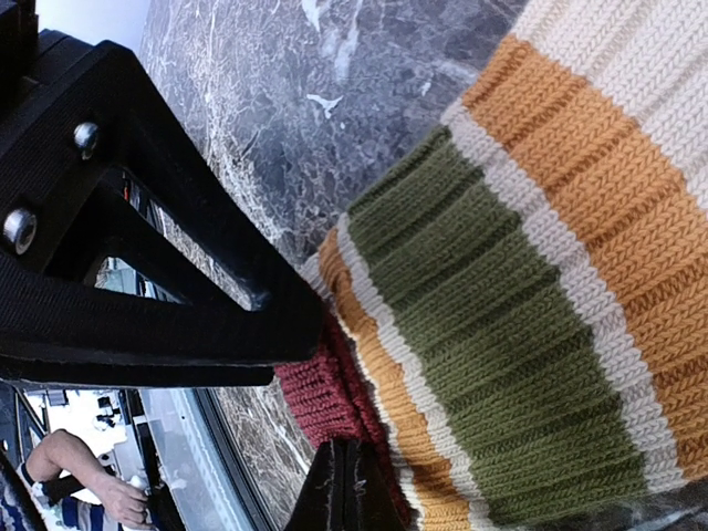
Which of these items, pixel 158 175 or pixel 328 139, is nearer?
pixel 158 175

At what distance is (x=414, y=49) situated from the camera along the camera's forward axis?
0.240 feet

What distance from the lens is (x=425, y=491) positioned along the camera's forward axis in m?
0.07

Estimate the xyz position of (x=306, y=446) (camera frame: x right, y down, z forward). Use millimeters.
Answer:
(-13, 66, 127)

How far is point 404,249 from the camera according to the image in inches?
2.77

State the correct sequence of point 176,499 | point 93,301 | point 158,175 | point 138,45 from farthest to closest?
point 176,499 → point 138,45 → point 158,175 → point 93,301

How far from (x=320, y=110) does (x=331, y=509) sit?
0.10 m

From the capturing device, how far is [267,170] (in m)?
0.13

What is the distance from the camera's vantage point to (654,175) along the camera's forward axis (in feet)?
0.12

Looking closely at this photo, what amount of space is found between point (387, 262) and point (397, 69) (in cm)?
4.5

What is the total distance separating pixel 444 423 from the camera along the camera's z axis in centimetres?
6.6

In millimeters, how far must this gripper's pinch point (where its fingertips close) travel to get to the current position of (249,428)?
96

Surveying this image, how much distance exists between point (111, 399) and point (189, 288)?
323.8cm

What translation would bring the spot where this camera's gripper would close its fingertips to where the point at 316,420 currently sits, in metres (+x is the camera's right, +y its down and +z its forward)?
(-0.007, -0.011, 0.001)

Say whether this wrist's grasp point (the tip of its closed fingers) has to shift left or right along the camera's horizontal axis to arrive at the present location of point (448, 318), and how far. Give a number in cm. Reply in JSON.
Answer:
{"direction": "right", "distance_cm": 1.8}

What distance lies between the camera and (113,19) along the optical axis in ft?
1.32

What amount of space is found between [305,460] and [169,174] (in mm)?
111

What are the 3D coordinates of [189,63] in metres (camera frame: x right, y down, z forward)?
(-0.099, -0.131, 0.208)

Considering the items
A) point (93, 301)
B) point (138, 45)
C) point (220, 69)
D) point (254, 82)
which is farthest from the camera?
point (138, 45)

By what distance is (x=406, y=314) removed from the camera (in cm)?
7.0

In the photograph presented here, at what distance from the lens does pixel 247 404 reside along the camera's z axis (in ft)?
0.55

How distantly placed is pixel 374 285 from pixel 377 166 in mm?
30

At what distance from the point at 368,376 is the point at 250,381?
0.04m

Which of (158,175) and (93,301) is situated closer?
(93,301)

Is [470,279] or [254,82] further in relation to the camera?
[254,82]

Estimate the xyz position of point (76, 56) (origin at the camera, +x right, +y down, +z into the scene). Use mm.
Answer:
(-54, -43, 56)

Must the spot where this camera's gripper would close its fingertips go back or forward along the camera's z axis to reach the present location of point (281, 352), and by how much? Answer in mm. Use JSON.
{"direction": "back", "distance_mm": 17}
